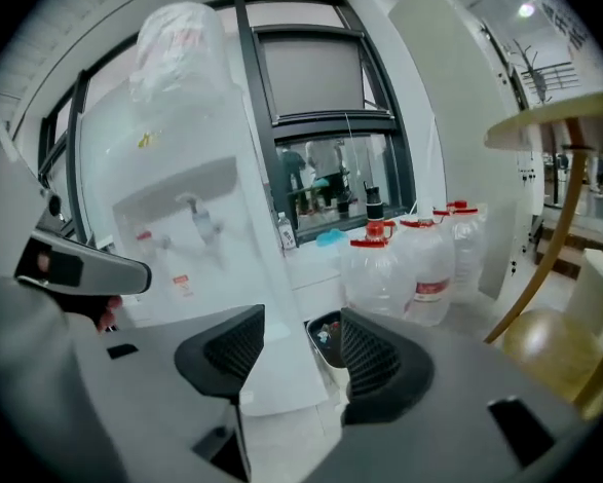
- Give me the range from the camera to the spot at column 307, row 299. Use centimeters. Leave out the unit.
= 69.6
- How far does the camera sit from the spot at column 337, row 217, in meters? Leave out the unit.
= 1.158
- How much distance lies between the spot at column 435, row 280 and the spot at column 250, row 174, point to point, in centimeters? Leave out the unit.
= 71.0
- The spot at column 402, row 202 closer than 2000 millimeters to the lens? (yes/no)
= Yes.
